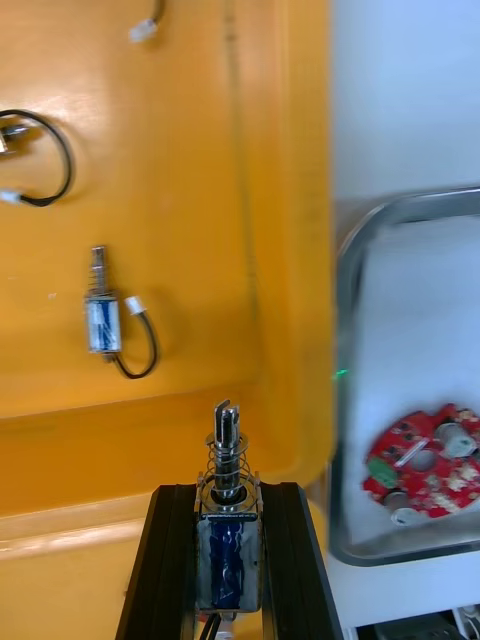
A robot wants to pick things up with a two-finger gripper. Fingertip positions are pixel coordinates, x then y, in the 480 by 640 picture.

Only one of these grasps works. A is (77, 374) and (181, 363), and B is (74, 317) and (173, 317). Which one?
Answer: B

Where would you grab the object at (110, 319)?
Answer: [[66, 314], [179, 309]]

